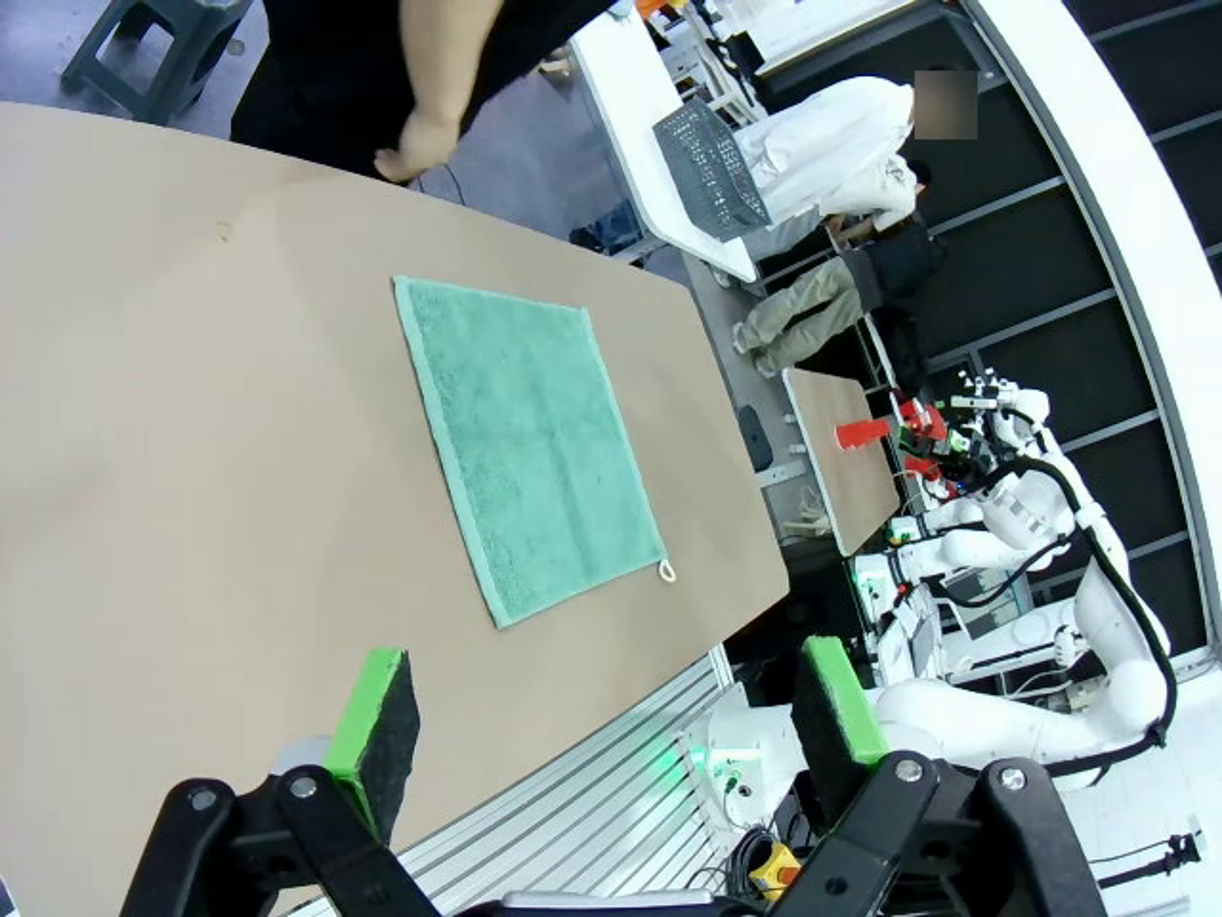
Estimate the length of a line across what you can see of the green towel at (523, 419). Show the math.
Physical size ~ 33.5 cm
Edges: (483, 292), (579, 590)
Apparent size = sqrt((579 - 483)**2 + (590 - 292)**2) = 313 px
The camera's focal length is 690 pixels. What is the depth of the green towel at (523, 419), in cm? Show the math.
Depth = focal length * physical size / apparent size = 690 * 33.5 / 313 = 73.8 cm
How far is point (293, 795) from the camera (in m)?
0.09
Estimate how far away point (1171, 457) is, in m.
3.56
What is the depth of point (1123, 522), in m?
3.85
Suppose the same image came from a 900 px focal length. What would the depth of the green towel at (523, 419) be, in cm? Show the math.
Depth = focal length * physical size / apparent size = 900 * 33.5 / 313 = 96.3 cm
